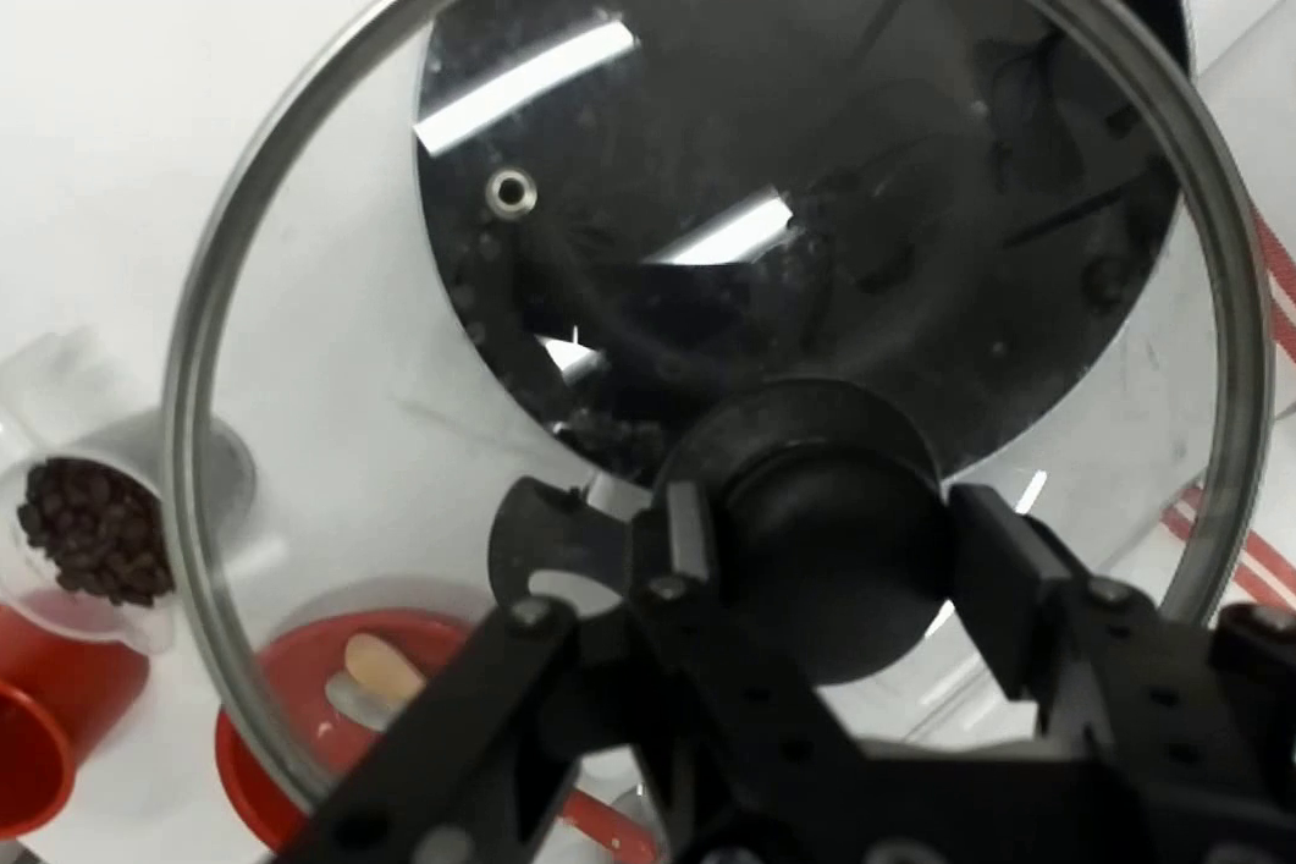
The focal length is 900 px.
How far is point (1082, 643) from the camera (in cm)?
11.3
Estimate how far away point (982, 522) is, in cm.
15.4
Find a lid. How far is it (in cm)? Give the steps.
Location: (637, 205)
Opposite edges: (170, 438), (1247, 217)
Apparent size = √((1247 − 170)² + (438 − 217)²) = 1099 px
Physical size ≈ 25.1 cm
Depth = focal length × physical size ÷ apparent size = 900 × 25.1 ÷ 1099 = 20.6 cm
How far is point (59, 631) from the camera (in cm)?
39.9
